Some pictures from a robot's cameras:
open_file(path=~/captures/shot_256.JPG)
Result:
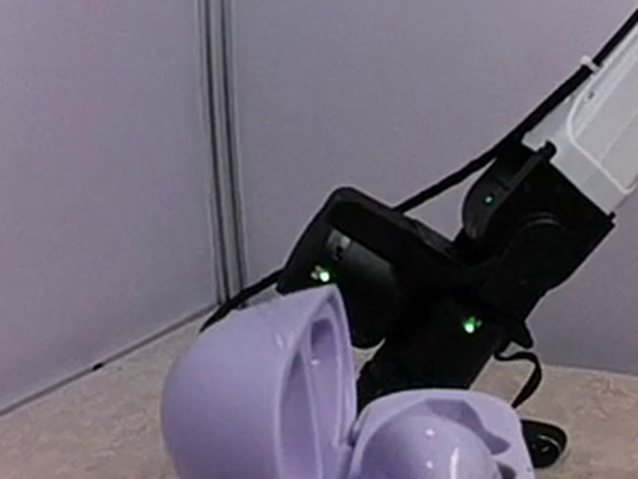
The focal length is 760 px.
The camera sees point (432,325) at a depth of 41.1 cm.
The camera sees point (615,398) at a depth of 66.1 cm.
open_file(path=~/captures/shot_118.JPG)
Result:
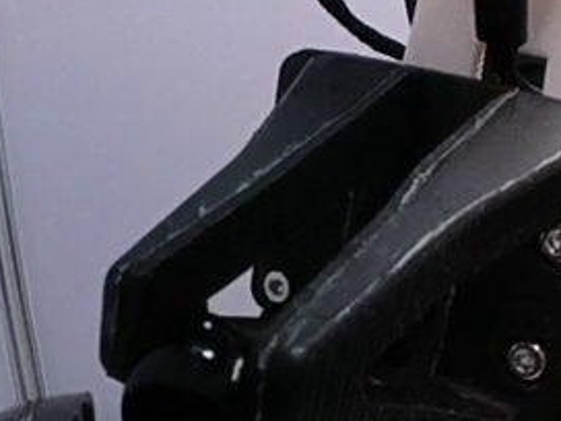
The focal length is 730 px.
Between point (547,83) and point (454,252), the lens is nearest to point (454,252).
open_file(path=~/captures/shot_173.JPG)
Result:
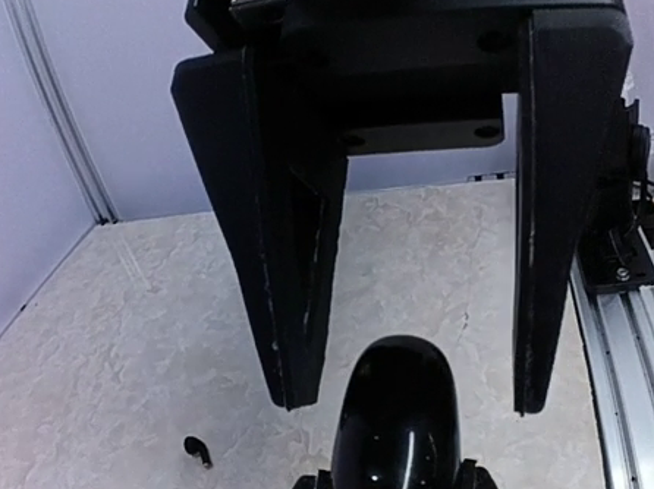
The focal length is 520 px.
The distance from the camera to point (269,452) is 37.6 cm.
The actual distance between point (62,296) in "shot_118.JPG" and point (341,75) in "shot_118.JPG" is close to 82.8 cm.
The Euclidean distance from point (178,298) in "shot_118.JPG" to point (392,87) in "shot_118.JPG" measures 6.5 cm.
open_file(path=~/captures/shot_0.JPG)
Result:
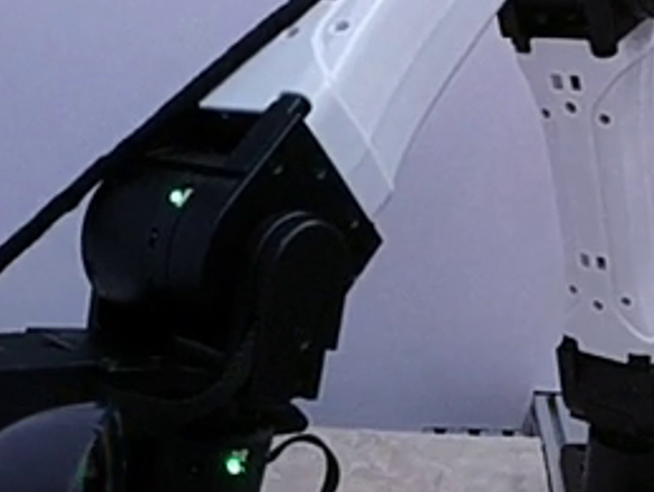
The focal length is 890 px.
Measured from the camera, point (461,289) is 77.9 cm away.
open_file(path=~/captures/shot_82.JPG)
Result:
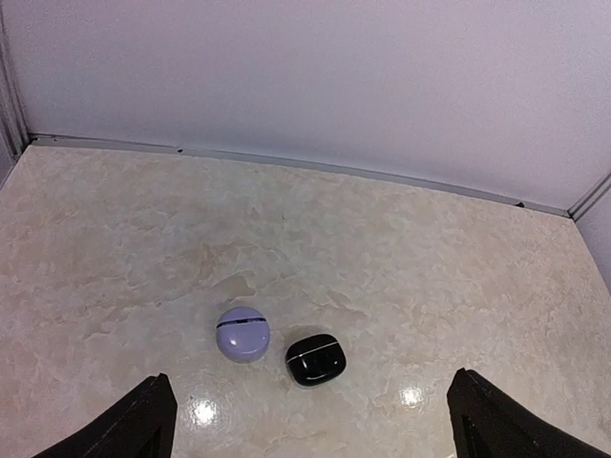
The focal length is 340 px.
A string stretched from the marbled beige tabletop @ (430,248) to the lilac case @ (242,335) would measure 28.6 cm.
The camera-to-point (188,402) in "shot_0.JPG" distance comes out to 23.8 cm.
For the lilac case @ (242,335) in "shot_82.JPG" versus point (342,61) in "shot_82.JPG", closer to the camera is the lilac case @ (242,335) in "shot_82.JPG".
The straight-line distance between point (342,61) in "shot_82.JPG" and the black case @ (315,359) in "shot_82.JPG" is 34.6 cm.
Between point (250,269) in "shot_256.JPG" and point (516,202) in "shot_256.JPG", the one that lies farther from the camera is point (250,269) in "shot_256.JPG".
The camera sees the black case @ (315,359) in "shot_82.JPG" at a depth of 28.8 cm.
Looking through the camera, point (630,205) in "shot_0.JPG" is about 45.6 cm away.
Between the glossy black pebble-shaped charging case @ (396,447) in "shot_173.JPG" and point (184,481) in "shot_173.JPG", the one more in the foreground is the glossy black pebble-shaped charging case @ (396,447) in "shot_173.JPG".
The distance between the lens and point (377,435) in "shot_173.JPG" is 7.9 cm.
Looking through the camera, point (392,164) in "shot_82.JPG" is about 54.1 cm away.
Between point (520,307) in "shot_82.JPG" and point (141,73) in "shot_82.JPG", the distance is 62.2 cm.
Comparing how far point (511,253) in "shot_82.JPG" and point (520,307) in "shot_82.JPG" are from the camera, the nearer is point (520,307) in "shot_82.JPG".
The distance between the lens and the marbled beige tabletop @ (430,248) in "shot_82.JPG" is 44.6 cm.
